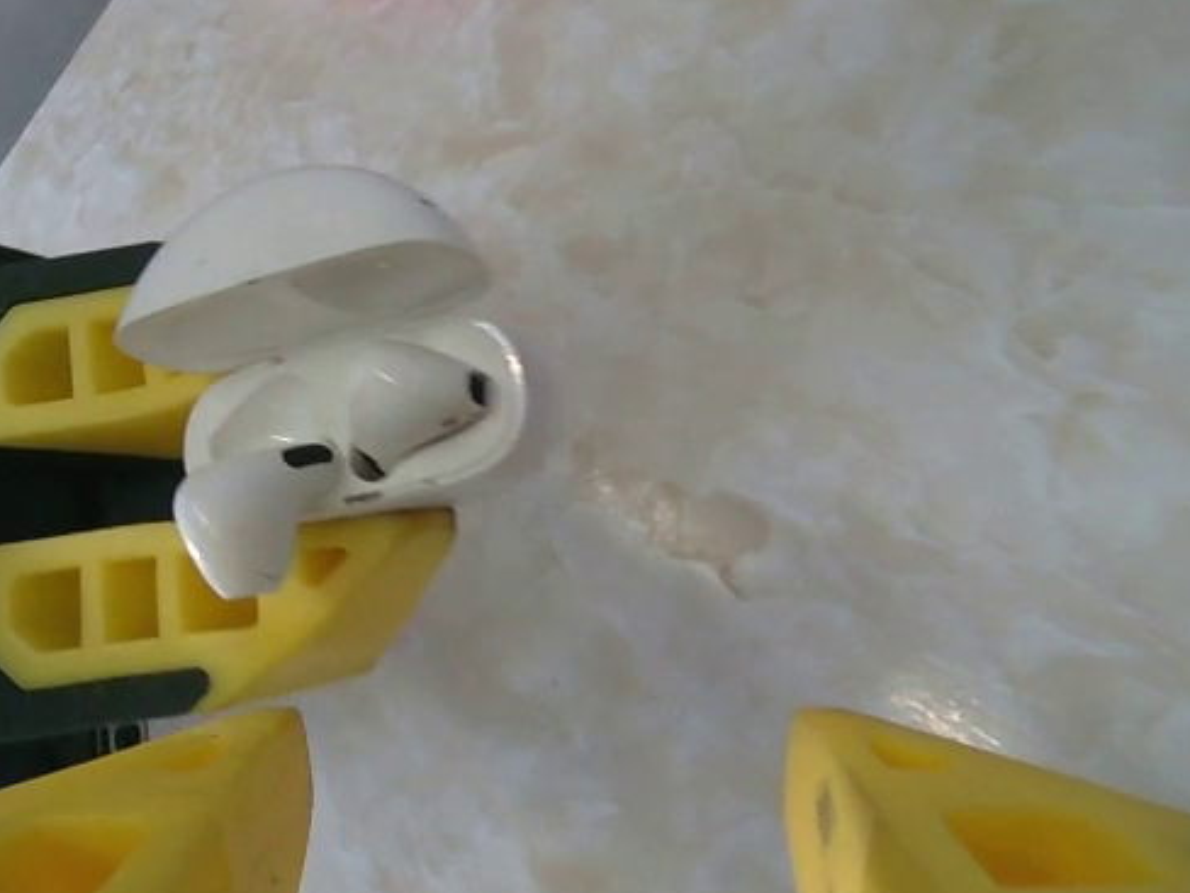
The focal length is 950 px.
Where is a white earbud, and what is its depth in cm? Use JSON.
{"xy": [239, 504], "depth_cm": 10.5}
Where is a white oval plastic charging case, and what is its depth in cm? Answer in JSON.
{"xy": [305, 268], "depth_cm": 10.1}
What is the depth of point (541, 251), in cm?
36.4
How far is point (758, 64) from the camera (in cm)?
34.4
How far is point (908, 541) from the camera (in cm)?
26.9
